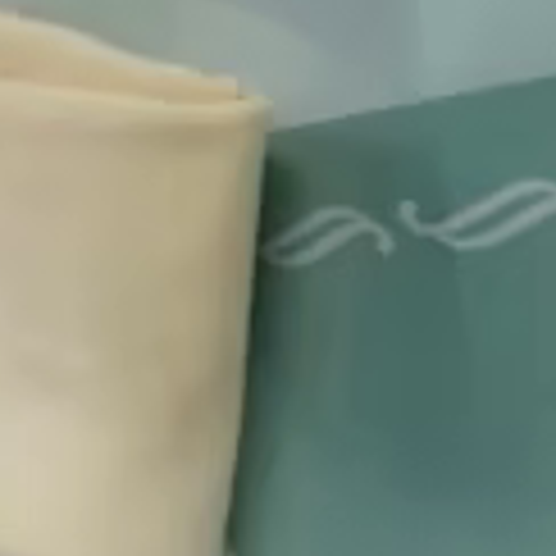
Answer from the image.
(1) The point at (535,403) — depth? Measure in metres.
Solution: 0.168m.
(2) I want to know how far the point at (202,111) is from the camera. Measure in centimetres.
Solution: 18.9cm.
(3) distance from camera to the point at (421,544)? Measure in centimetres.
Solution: 18.4cm.
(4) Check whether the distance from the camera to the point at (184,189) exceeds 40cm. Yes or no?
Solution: No.
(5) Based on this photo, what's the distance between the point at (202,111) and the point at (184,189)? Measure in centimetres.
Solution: 1.4cm.
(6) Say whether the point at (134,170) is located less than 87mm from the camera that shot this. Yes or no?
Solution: No.
